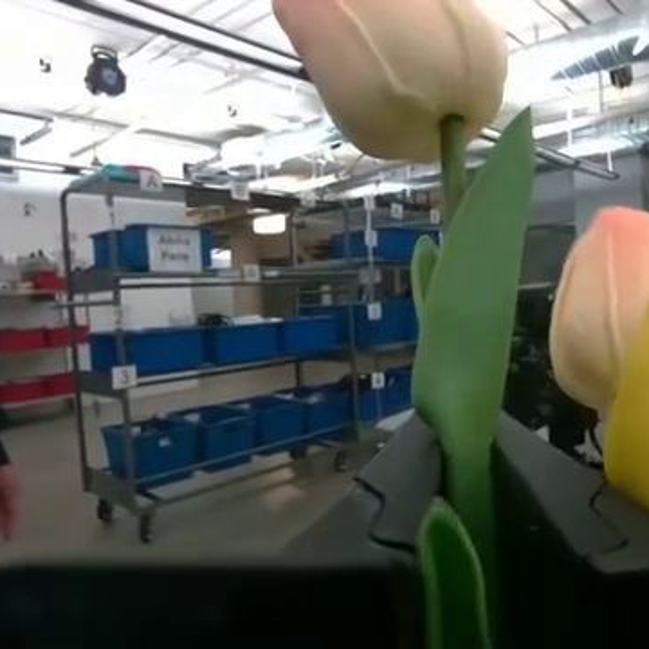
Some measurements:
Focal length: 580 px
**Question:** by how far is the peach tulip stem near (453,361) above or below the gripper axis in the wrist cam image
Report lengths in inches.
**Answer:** Moving 0.7 inches up aligns it.

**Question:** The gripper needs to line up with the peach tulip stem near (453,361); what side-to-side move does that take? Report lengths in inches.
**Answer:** Close to 0.1 inches left.

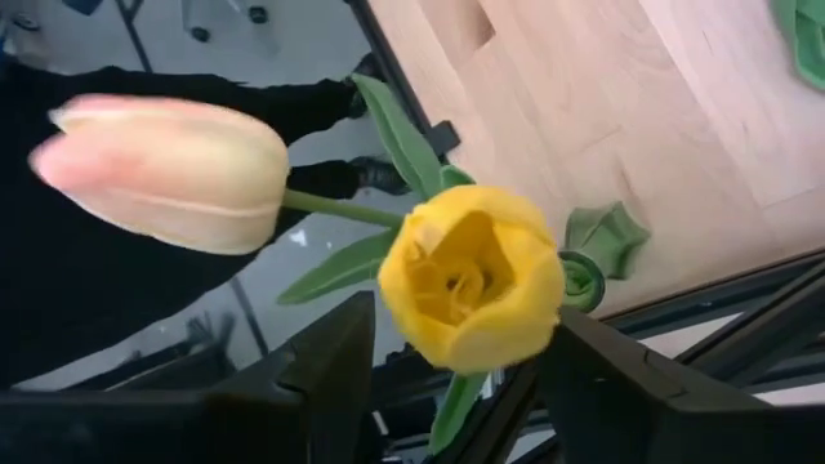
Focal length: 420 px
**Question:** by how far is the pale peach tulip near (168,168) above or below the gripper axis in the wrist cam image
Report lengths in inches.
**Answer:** Moving 1.5 inches up aligns it.

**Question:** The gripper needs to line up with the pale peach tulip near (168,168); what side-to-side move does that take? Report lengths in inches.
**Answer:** Close to 2.4 inches left.

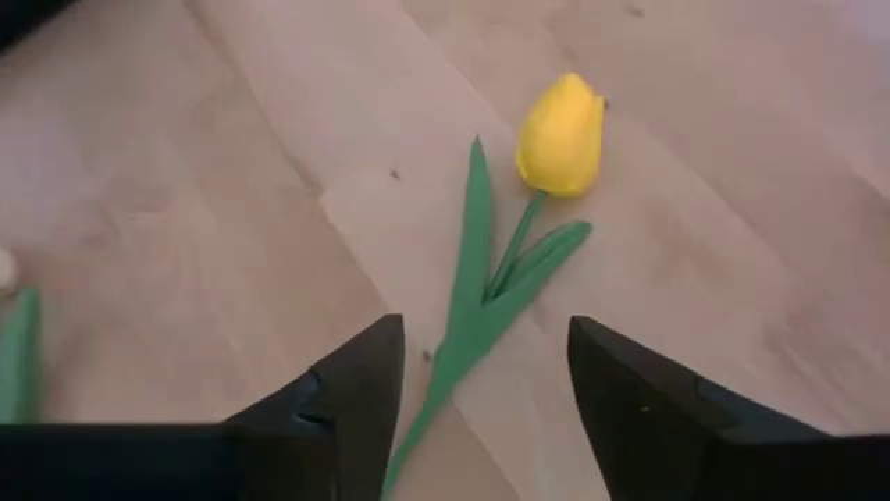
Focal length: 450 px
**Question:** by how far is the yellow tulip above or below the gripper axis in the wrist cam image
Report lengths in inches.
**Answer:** Moving 1.5 inches up aligns it.

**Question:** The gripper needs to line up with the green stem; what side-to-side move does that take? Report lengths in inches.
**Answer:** Close to 0.1 inches left.

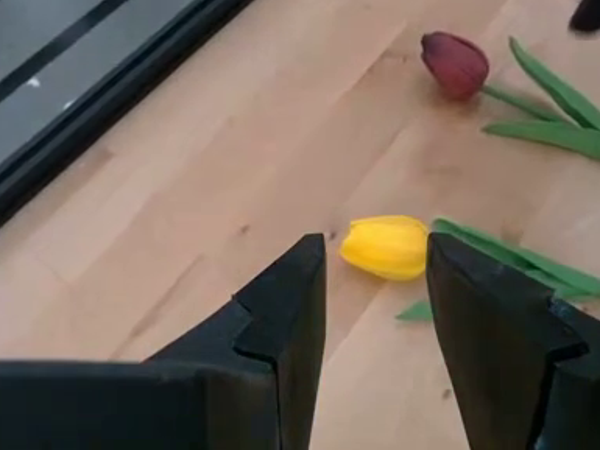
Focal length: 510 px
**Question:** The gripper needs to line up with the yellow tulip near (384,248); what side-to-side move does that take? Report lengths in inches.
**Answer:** Close to 0.7 inches right.

